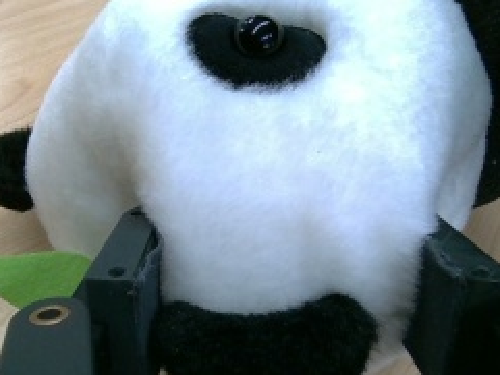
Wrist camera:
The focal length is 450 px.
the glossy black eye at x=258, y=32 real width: 1.0 centimeters
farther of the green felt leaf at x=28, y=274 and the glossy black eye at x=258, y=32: The green felt leaf
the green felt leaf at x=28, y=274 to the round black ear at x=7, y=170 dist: 4.0 centimeters
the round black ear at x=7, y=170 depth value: 14.5 centimeters
